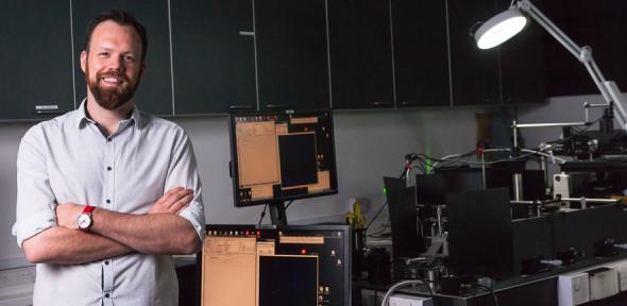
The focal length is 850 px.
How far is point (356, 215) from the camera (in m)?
2.926
